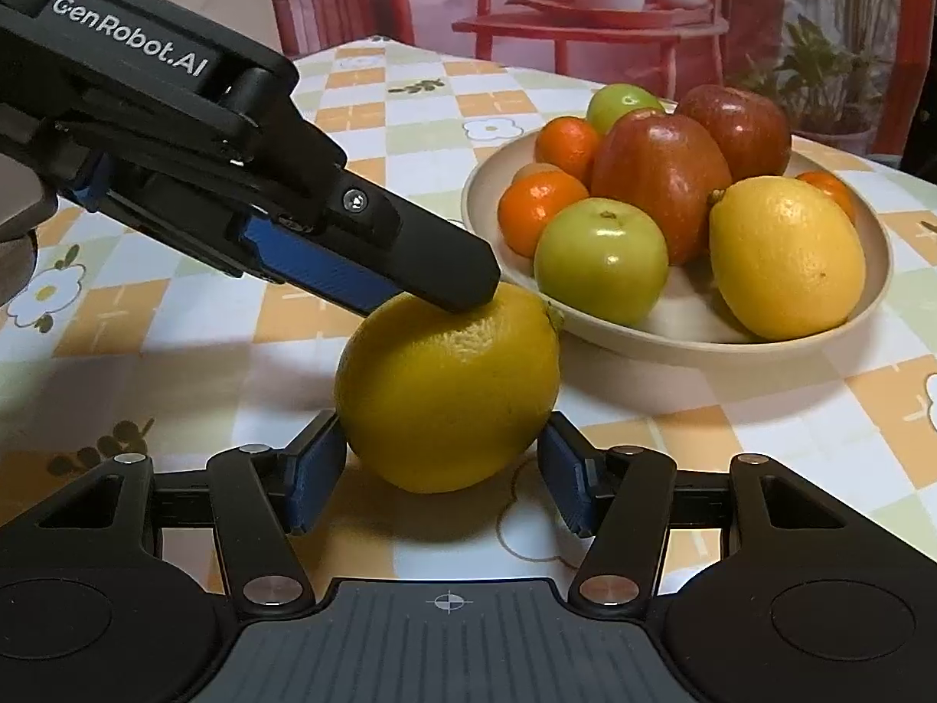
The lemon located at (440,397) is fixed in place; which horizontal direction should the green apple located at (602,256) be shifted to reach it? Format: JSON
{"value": "left"}
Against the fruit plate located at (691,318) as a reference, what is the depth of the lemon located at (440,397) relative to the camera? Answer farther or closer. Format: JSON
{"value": "closer"}
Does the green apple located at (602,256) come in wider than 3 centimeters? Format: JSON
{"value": true}
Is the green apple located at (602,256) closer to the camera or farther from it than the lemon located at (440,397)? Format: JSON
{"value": "farther"}
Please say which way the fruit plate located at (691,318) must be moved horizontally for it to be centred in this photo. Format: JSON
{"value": "left"}
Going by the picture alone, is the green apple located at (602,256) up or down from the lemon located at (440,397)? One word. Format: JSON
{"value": "up"}
